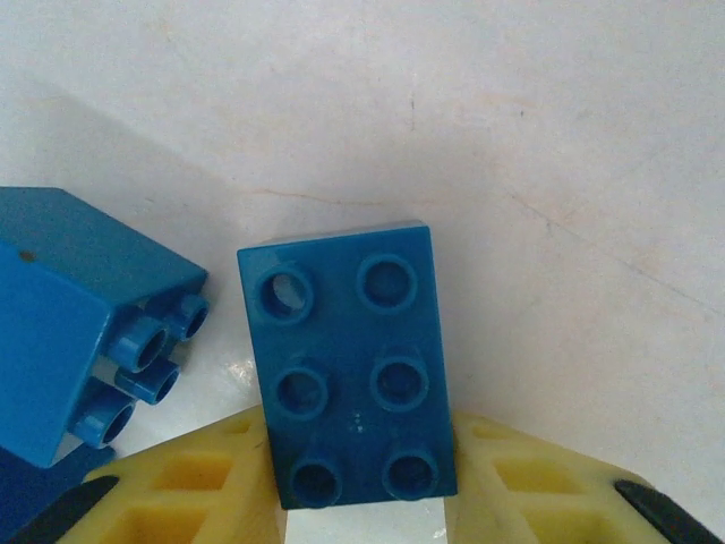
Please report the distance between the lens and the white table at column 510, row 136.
8.4 cm
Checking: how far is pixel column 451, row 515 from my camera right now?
8.5 cm
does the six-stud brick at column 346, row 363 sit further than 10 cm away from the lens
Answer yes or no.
no
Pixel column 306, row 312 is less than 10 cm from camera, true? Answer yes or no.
yes
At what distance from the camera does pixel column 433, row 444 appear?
7.4 cm
